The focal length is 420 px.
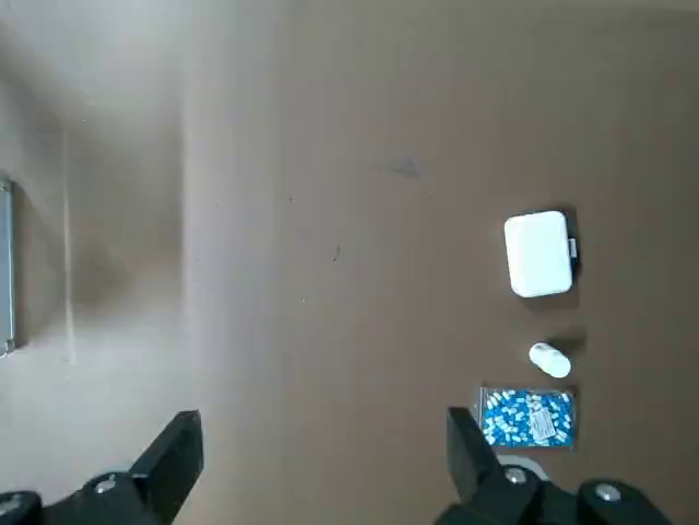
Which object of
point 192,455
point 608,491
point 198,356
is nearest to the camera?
point 608,491

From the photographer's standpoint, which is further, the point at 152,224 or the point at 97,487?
the point at 152,224

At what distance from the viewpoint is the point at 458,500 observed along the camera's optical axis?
610mm

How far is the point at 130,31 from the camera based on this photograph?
21.94 inches

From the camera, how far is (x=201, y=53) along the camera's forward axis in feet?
1.833

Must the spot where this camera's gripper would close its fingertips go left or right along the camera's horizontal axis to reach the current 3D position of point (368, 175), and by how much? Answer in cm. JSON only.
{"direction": "right", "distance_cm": 3.2}

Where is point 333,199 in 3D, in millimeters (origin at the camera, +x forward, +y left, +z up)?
(575, 23, 88)

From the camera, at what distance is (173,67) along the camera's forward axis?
56.1cm

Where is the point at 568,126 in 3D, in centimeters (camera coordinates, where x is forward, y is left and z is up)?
(56.4, -29.2, 18.5)

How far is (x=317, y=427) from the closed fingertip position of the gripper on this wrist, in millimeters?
484

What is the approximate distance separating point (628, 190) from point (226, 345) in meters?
0.593

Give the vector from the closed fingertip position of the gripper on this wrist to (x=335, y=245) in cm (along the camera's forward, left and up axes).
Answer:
(42.5, 1.2, 8.0)

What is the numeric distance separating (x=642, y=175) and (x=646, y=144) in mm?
41

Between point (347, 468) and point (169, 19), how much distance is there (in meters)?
0.665

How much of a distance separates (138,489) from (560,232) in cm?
55.5

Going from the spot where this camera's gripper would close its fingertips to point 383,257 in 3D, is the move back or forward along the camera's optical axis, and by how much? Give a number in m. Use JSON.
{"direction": "forward", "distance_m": 0.426}

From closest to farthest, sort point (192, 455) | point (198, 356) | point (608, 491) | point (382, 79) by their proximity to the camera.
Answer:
point (608, 491)
point (192, 455)
point (382, 79)
point (198, 356)

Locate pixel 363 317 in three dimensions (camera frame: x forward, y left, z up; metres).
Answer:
(0.589, -0.017, -0.074)

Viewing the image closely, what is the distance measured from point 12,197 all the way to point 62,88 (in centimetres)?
16.5

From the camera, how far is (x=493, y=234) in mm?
577

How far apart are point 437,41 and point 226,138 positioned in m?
0.309

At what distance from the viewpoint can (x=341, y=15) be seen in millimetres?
553

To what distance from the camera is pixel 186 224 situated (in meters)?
0.579

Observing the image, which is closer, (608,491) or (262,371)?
(608,491)

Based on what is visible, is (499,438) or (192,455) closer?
(192,455)

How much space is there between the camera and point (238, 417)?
0.604 meters

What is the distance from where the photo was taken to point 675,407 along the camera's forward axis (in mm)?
597
